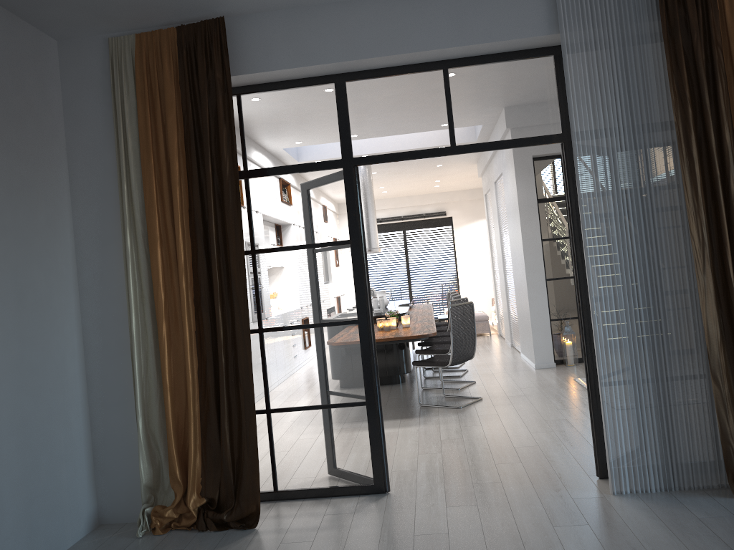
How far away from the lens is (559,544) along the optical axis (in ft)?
10.1

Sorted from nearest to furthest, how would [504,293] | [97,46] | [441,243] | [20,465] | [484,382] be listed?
[20,465]
[97,46]
[484,382]
[504,293]
[441,243]

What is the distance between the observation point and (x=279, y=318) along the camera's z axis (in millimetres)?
4119

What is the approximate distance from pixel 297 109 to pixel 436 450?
8.99ft

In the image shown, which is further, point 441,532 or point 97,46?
point 97,46

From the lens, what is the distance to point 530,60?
400 cm

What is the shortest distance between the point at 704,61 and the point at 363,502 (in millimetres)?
3271

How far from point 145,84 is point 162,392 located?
1.90m

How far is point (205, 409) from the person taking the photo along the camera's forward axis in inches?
150

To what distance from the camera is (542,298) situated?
26.4 feet

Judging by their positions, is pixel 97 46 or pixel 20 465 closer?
pixel 20 465

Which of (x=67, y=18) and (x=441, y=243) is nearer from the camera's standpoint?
(x=67, y=18)

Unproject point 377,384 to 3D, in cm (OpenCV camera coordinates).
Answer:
(7, 80, 403)

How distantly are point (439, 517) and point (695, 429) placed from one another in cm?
154

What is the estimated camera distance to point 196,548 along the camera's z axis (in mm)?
3451

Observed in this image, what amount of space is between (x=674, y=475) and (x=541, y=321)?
448cm

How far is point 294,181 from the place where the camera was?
412 centimetres

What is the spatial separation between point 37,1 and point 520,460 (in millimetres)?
4144

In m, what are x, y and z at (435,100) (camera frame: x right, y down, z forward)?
(0.44, -1.01, 4.05)

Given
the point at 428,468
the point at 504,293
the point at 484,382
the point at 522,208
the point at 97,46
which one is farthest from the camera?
the point at 504,293

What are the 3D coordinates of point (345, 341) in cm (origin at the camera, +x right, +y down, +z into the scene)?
(-14, 53, 407)

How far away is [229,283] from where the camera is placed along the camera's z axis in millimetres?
3806

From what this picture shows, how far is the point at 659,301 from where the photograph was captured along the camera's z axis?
3.63 metres
